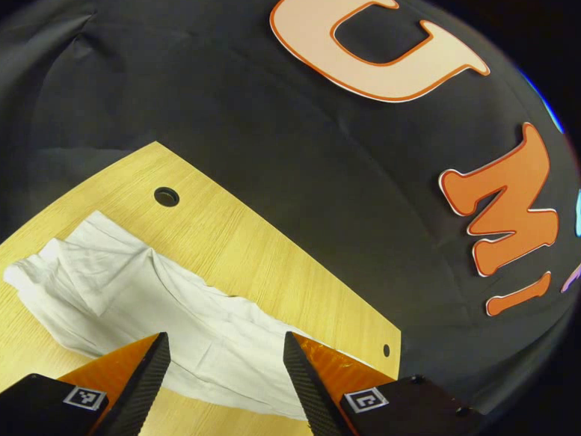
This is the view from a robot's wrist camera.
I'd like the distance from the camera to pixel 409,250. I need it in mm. That's 527 millimetres.
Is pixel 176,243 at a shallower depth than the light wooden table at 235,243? yes
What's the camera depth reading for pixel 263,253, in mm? Its depth is about 578 millimetres.
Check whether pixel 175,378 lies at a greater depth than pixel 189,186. no
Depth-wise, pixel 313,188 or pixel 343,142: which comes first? Pixel 343,142 is in front.
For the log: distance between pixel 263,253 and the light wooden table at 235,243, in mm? Approximately 80 millimetres.
